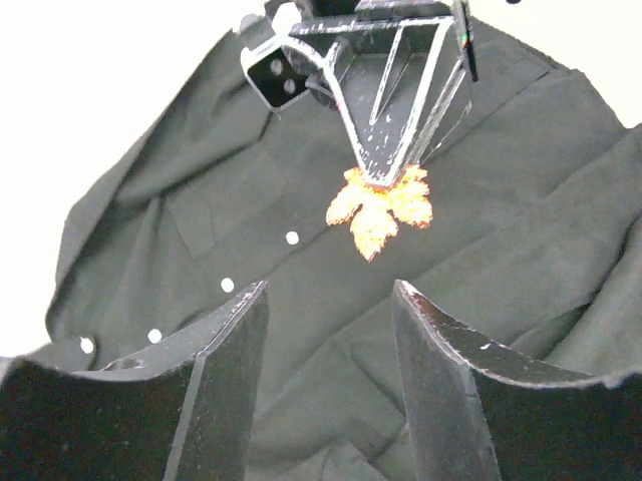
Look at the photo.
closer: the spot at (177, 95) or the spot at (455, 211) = The spot at (455, 211)
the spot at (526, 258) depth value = 0.334 metres
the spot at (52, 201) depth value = 0.533 metres
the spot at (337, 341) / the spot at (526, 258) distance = 0.177 metres
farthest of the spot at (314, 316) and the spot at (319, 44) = The spot at (314, 316)
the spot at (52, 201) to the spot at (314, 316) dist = 0.423 metres
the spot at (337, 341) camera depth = 0.331 metres
